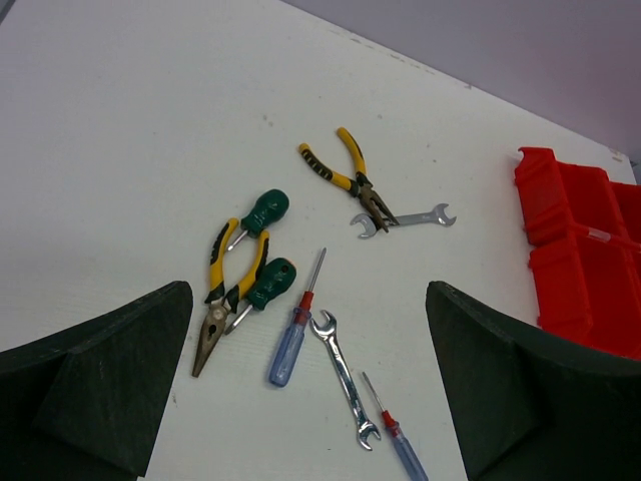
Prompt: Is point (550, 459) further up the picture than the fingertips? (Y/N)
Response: N

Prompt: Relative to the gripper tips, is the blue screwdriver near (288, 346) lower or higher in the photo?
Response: lower

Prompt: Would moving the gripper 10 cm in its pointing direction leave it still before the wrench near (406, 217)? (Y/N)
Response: Y

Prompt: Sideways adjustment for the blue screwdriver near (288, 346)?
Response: left by 2.8 cm

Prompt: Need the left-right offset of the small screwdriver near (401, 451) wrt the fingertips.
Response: right by 8.7 cm

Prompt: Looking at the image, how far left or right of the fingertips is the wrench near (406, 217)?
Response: right by 11.8 cm

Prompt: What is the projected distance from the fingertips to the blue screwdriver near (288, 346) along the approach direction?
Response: 8.9 cm

